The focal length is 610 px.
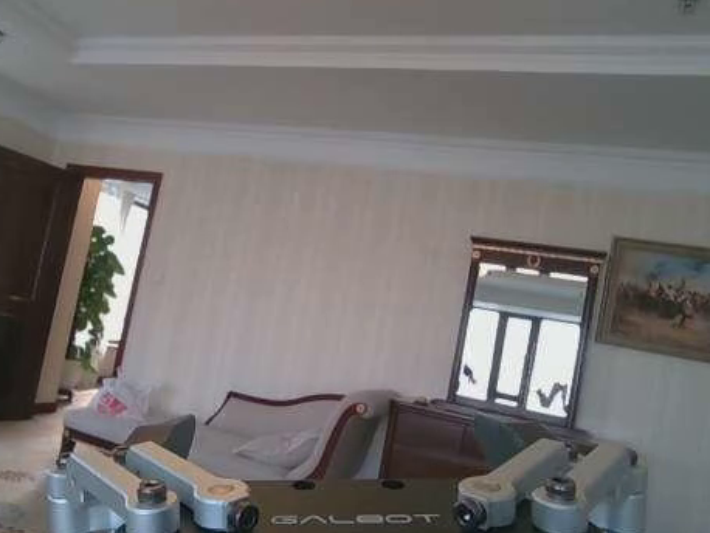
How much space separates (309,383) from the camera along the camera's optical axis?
154.70 inches

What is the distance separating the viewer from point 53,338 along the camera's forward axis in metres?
4.753

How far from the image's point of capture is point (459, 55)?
9.586 feet

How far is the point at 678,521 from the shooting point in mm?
3266

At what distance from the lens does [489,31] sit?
2817 millimetres

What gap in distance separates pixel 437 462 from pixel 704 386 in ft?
4.816

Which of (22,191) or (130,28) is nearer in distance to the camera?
(130,28)

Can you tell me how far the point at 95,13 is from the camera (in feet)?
10.420

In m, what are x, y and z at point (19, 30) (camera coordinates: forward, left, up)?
(3.258, 1.856, 1.311)

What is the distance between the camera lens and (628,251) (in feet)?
11.639

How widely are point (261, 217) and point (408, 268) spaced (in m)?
1.100

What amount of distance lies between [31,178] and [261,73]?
221.1 cm

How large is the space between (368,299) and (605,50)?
1914mm

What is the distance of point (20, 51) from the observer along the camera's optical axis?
354.5cm

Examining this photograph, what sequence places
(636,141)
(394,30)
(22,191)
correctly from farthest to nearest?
(22,191) → (636,141) → (394,30)

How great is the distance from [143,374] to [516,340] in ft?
8.415

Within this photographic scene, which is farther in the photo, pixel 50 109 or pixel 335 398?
pixel 50 109

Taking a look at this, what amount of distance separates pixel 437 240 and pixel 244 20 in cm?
172.0

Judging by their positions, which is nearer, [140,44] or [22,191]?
[140,44]

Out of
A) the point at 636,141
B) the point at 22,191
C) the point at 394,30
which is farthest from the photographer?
the point at 22,191

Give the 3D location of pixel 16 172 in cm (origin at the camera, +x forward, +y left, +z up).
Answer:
(426.7, 246.7, 68.6)

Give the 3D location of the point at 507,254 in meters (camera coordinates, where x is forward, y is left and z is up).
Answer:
(3.675, -0.889, 0.065)

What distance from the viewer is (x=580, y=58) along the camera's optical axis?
278.1cm
